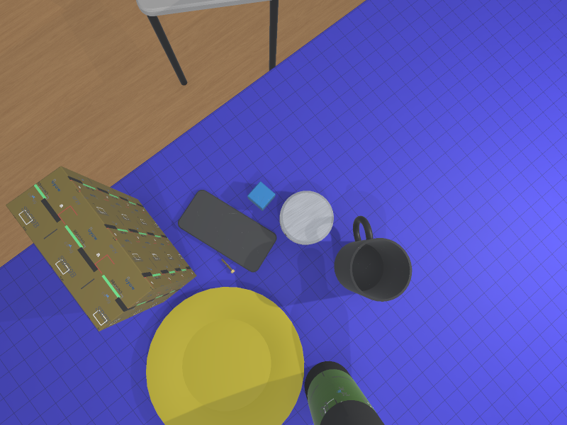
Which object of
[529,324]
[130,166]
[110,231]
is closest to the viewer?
[110,231]

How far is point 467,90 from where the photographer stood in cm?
62.0

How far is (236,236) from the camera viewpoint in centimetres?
56.1

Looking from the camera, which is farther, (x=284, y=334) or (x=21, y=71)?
(x=21, y=71)

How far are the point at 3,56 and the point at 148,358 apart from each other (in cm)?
159.4

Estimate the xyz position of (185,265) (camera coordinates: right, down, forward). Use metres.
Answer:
(-0.151, 0.082, 0.535)

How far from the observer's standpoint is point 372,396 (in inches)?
21.61

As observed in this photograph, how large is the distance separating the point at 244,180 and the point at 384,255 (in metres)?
0.258

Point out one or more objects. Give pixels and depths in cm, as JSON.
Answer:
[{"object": "mug", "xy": [373, 265], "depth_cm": 57.0}, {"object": "can", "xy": [306, 217], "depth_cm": 54.3}, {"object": "phone", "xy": [227, 230], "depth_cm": 56.2}, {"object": "plate", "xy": [225, 361], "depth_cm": 54.1}]

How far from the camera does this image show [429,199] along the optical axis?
592mm

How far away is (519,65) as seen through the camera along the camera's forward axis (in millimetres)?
631

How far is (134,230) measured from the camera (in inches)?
16.79

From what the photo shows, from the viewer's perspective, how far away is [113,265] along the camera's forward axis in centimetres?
34.6

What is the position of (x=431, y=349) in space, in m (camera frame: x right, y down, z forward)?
(0.239, 0.222, 0.562)

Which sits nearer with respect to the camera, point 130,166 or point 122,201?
point 122,201

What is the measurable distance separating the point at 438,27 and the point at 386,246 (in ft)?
1.401

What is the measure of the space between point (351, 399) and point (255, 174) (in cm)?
35.7

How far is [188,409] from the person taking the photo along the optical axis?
20.67 inches
